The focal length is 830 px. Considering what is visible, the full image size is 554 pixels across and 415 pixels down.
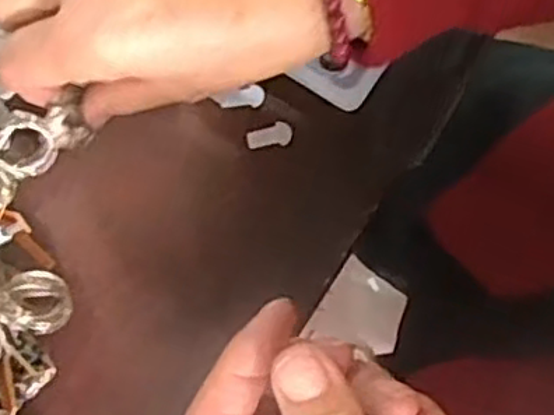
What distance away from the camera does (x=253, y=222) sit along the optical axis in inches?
12.52

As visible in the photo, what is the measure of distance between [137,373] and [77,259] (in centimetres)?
4.8

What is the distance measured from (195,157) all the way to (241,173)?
0.019 metres

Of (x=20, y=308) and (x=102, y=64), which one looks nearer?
(x=102, y=64)

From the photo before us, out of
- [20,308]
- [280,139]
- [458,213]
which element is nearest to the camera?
[20,308]

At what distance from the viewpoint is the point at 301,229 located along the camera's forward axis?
318mm

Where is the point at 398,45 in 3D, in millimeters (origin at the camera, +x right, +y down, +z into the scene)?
(37, -50, 252)

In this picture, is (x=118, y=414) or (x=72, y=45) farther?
(x=118, y=414)

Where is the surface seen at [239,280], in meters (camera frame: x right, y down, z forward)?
(-0.014, 0.027, 0.311)

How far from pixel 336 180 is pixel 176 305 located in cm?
7.7

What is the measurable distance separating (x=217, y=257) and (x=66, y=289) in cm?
5.6

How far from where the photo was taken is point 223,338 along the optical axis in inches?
12.01

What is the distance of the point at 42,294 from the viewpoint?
300 mm

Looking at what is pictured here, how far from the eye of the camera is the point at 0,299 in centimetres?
29.0

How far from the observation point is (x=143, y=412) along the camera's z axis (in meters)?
0.300

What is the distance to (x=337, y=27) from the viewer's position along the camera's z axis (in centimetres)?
24.5

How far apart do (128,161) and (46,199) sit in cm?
3.4

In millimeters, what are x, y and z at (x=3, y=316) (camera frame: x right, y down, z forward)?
(-95, 37, 290)

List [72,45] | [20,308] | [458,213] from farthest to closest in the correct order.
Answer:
[458,213]
[20,308]
[72,45]

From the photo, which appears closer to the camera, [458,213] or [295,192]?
[295,192]

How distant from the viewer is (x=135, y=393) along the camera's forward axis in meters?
0.301

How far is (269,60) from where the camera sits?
0.254m
